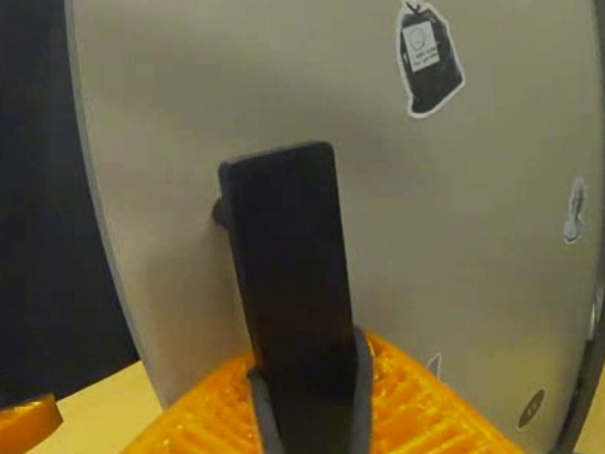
the spot at pixel (42, 72) camera range: 1204 millimetres
estimated 3D distance, the spot at pixel (19, 355) to the spot at pixel (5, 376): 90 millimetres
the spot at pixel (16, 234) → the spot at pixel (12, 38) length: 636 millimetres
